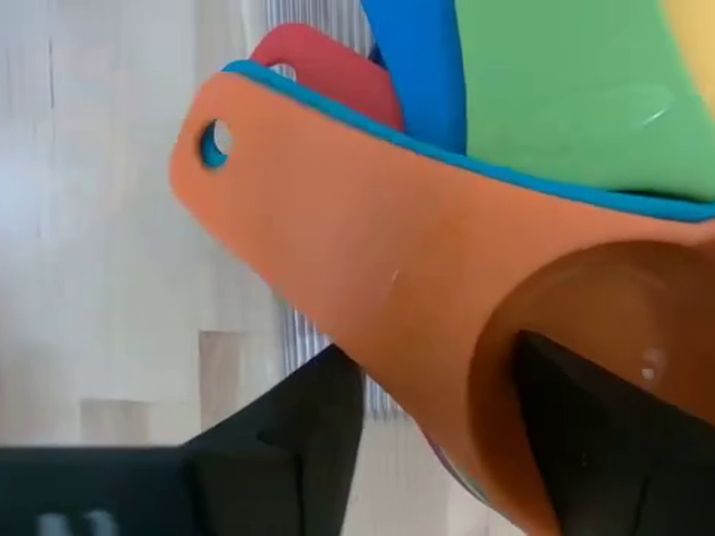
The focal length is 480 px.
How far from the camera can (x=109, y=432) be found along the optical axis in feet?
0.575

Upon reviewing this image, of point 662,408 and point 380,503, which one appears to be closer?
point 662,408

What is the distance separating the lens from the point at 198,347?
167 mm

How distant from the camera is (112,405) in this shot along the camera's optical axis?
17.4 cm

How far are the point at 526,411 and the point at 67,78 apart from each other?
17.0 centimetres

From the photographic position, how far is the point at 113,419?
0.174m

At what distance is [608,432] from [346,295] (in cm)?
4.6

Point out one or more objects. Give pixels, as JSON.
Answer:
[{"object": "orange cup", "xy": [615, 358]}]

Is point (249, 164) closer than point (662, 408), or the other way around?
point (662, 408)

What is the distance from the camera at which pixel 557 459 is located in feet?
0.267

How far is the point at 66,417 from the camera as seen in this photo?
177 millimetres

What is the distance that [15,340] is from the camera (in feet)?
0.577

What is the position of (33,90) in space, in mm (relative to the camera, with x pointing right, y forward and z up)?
(-104, 165, 57)

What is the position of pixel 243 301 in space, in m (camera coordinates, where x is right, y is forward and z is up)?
(-0.037, 0.163, -0.011)

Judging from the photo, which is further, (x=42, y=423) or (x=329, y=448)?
(x=42, y=423)

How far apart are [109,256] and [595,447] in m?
0.157

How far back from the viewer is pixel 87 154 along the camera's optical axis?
0.165 m

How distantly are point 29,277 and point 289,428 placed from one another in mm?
150
